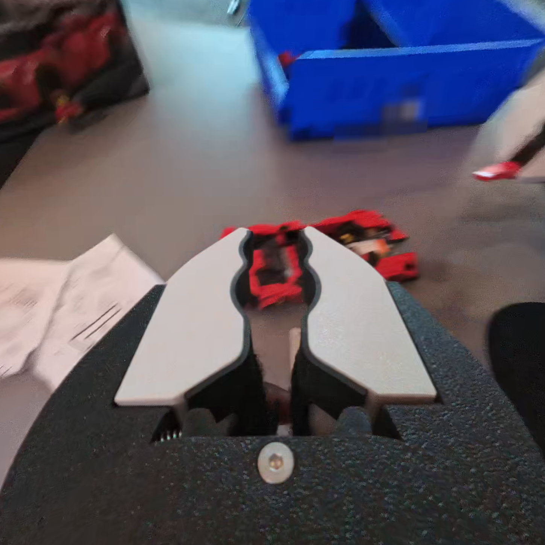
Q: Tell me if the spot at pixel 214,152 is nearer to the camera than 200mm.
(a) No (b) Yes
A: a
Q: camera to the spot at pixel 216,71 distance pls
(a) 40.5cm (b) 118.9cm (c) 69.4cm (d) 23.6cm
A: a
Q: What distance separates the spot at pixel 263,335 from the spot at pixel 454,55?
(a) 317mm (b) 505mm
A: a
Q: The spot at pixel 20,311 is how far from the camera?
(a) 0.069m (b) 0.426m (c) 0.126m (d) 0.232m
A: d
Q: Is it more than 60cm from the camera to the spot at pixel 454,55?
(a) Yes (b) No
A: b
